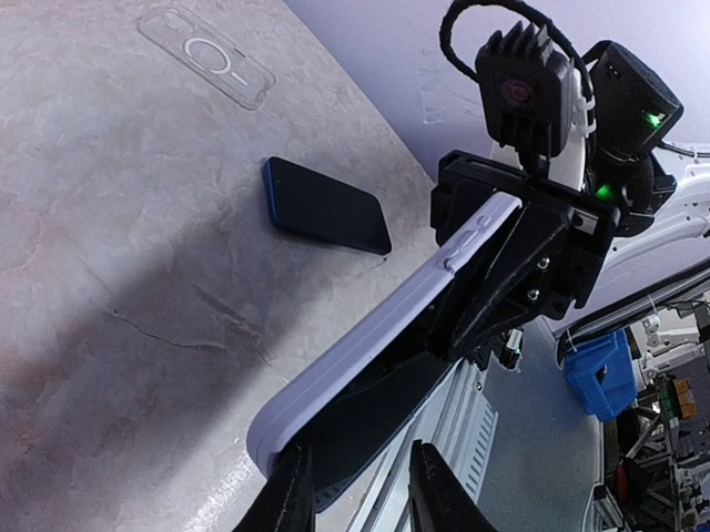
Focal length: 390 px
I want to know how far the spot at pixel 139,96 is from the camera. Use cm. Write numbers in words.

Twenty-six centimetres

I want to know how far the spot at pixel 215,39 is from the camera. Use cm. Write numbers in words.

Thirty-six centimetres

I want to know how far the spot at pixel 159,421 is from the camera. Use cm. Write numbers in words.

Eighteen centimetres

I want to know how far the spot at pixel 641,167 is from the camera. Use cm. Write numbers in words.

Twenty centimetres

